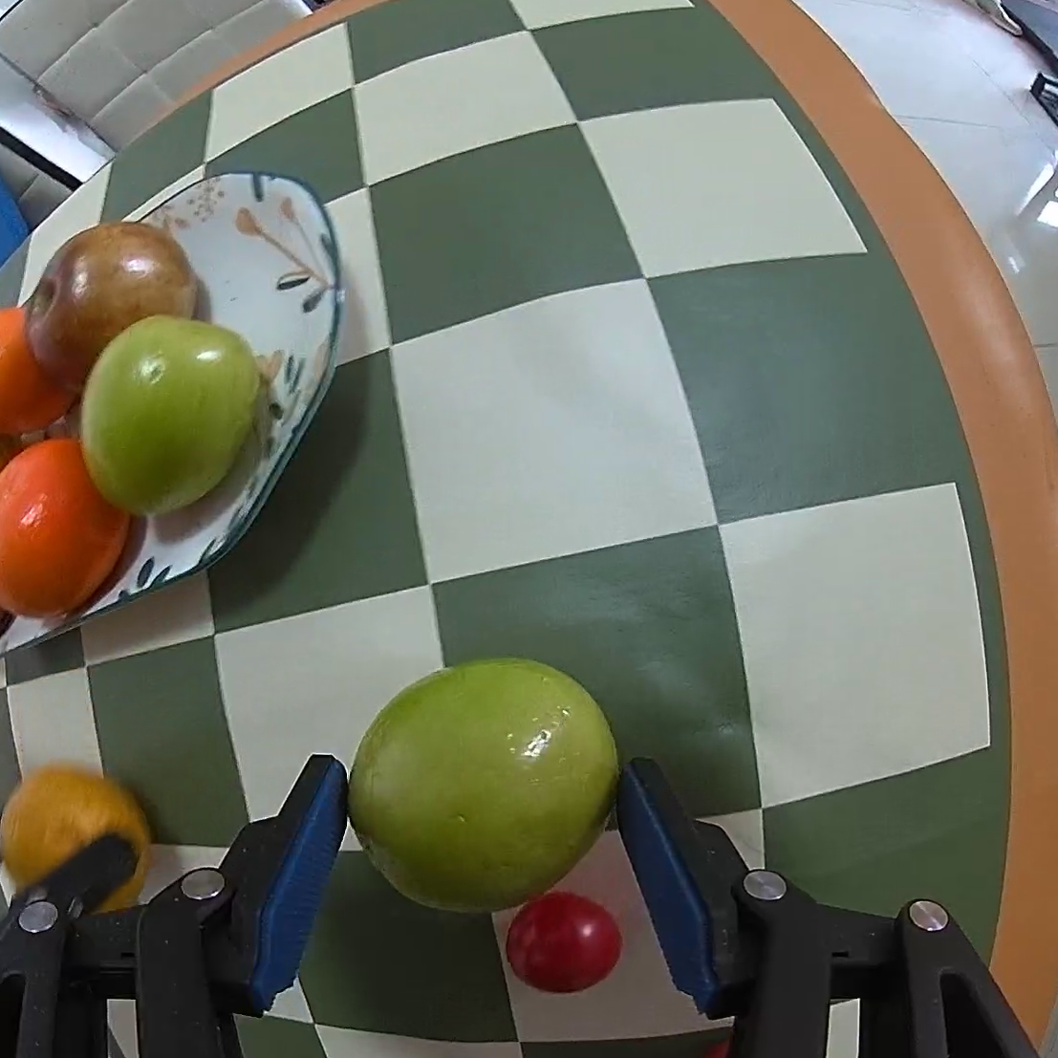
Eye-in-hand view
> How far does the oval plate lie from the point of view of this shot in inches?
6.5 inches
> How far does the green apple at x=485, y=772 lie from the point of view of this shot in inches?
3.8 inches
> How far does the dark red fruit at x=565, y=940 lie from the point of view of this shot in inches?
5.2 inches
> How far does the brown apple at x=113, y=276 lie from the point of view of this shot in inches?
5.3 inches
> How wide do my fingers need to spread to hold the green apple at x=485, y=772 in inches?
2.1 inches
